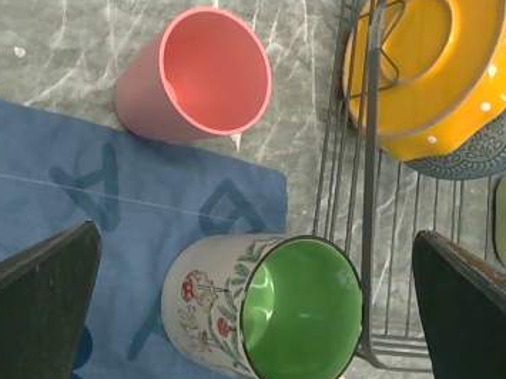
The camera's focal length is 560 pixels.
The correct sideways move for the gripper to avoid the pink cup is to the right.
Which way the pink cup moves to reach the rack located at (389, 191), left or right in the image: right.
The vertical direction in the picture that takes the rack located at (389, 191) to the pink cup is up.
